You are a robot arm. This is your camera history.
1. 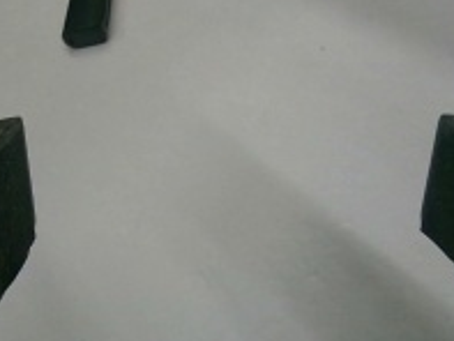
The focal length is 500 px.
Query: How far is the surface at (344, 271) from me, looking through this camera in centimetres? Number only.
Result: 12.9
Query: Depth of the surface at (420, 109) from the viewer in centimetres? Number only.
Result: 14.7
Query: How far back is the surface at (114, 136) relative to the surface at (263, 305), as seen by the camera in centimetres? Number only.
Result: 3.9
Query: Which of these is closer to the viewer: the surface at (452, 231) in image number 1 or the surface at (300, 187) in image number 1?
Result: surface at (452, 231) in image number 1
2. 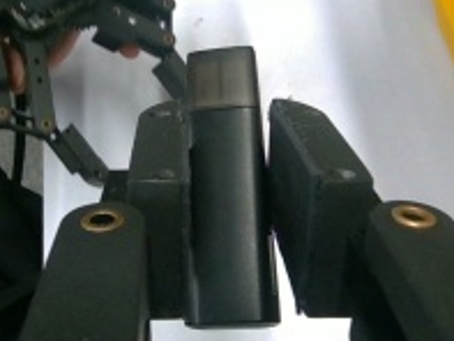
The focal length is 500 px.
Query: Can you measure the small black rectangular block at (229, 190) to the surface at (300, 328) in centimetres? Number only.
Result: 21.1
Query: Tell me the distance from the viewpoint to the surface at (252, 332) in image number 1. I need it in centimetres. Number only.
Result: 12.7
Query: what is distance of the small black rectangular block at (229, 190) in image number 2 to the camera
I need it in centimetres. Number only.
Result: 9.1
